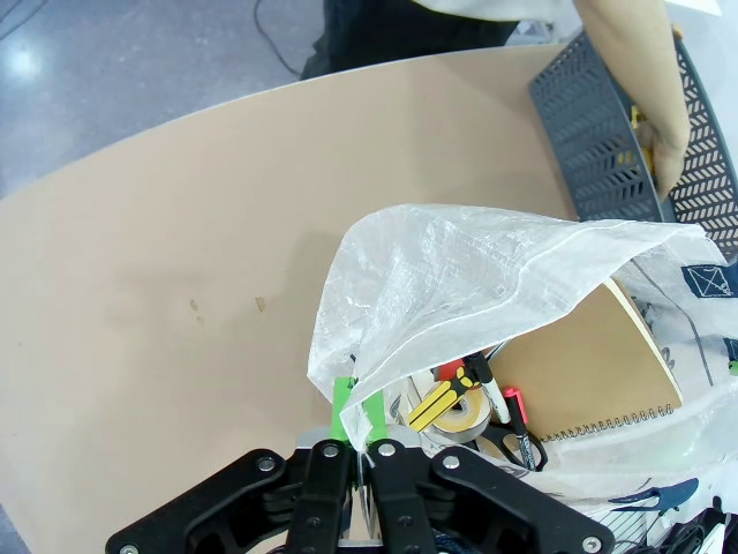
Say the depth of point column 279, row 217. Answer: 14.5in
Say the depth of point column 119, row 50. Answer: 41.3in
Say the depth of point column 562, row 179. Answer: 18.0in
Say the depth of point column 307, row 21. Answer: 47.5in
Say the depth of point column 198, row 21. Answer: 44.1in
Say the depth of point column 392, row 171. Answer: 15.7in
